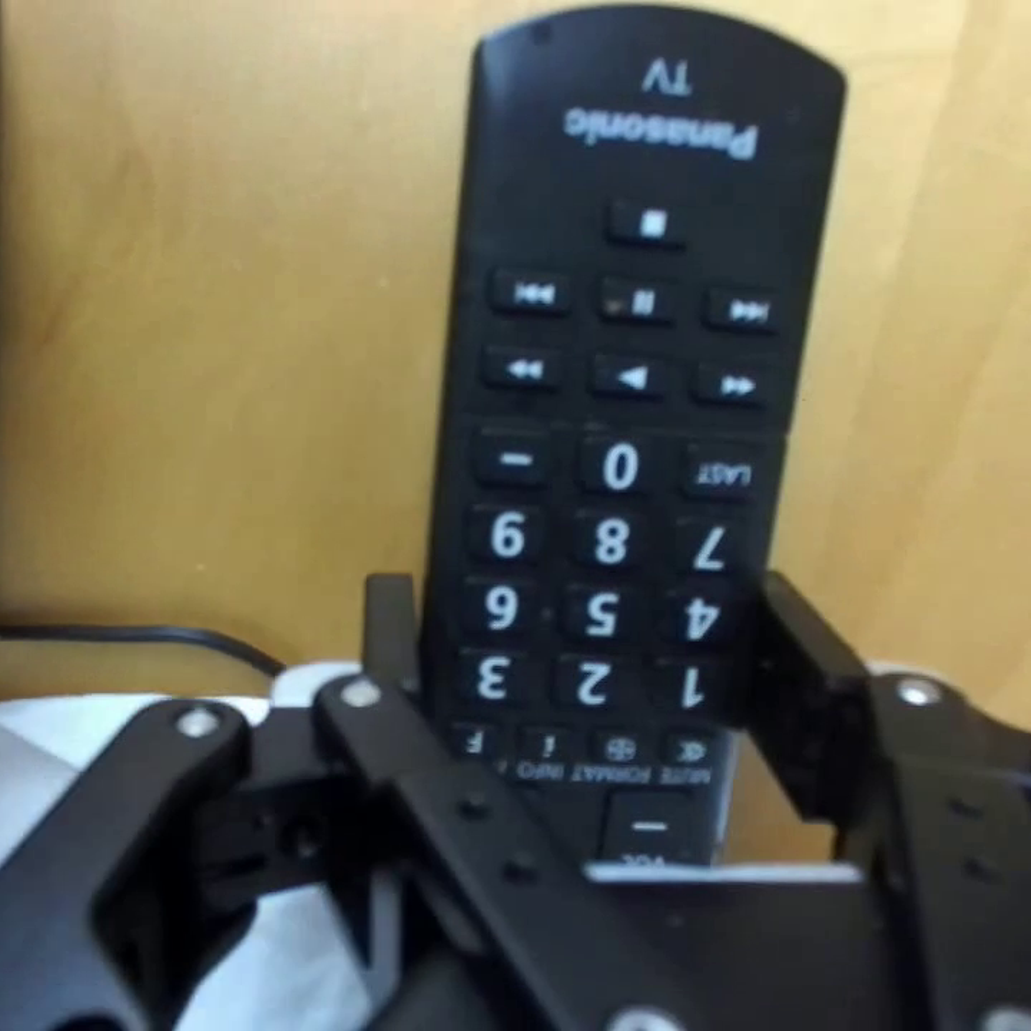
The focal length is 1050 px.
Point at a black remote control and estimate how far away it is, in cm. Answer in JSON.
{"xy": [656, 116], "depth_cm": 14.2}
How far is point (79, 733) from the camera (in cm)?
19.1
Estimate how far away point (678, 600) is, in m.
0.15
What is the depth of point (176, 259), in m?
0.17
